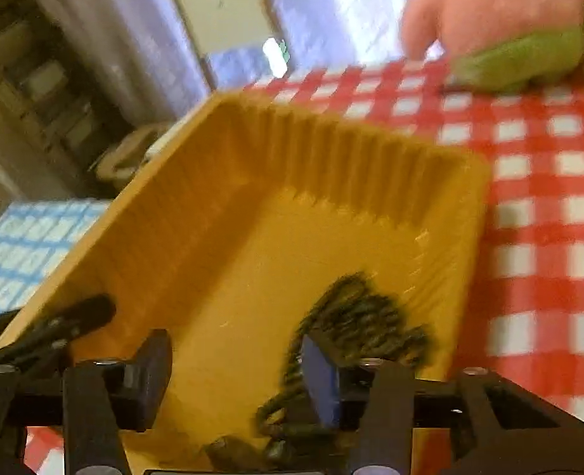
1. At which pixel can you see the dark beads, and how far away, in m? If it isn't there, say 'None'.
column 357, row 328, 0.266 m
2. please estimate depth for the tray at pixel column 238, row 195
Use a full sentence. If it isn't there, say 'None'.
The depth at the tray at pixel column 238, row 195 is 0.356 m.
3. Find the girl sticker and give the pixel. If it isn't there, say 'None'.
None
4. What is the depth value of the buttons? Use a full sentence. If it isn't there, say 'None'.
None
